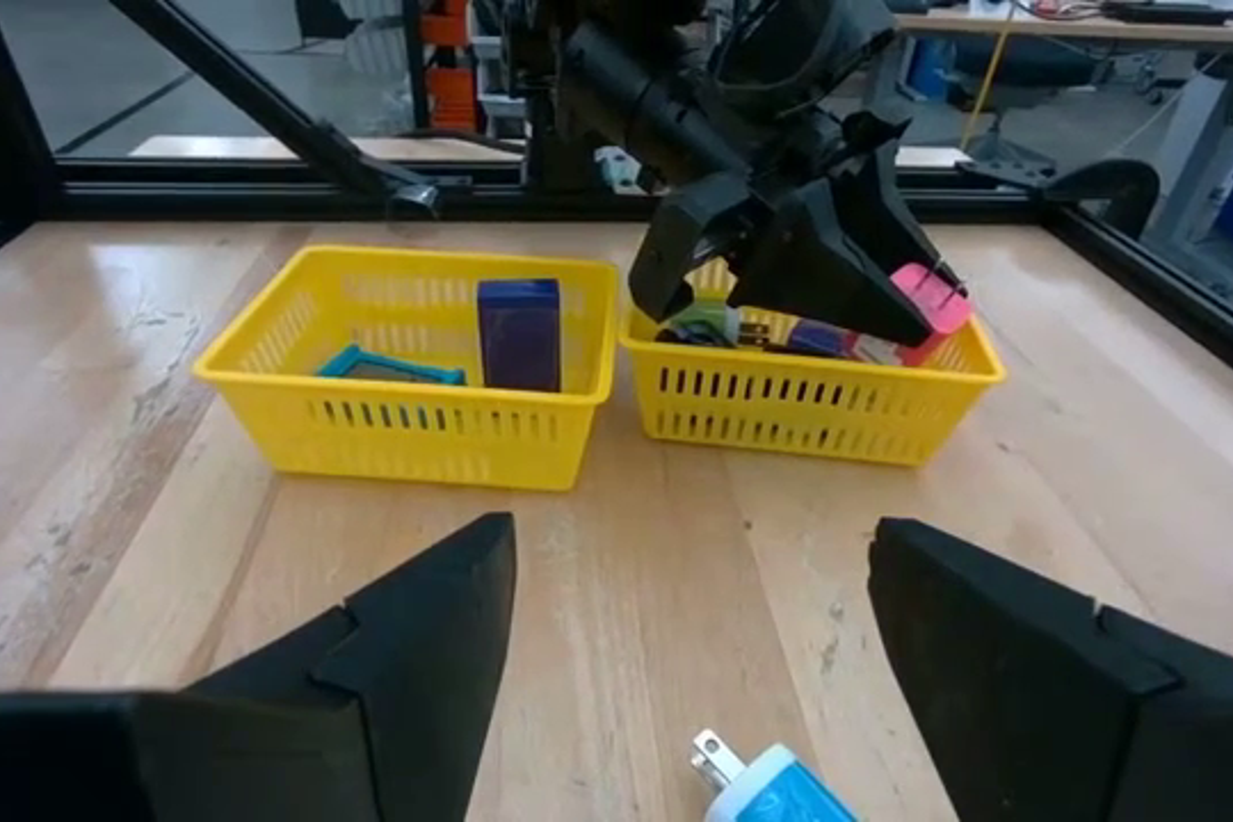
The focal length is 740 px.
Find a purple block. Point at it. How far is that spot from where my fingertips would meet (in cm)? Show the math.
Where the fingertips would meet: at (691, 539), depth: about 10.9 cm
Purple block: at (519, 332), depth: about 31.0 cm
Ahead = object depth - fingertip depth = 31.0 - 10.9 = 20.1 cm
Right of the fingertips: about -5.2 cm
Down from the fingertips: about -5.2 cm
Straight-line distance = sqrt(ahead^2 + right^2 + down^2) = sqrt(20.1^2 + (-5.2)^2 + (-5.2)^2) = 21.4 cm
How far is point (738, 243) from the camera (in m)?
0.288
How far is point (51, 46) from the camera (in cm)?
351.8
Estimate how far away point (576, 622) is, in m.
0.252
